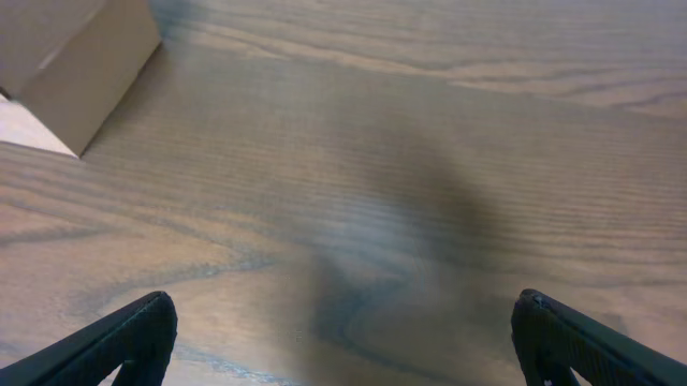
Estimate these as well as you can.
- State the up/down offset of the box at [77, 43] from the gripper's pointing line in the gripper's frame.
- up: 6.6 cm
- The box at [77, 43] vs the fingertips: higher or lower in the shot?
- higher
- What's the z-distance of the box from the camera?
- 22.5 cm
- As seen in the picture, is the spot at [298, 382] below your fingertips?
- yes
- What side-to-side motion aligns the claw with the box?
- left: 17.2 cm
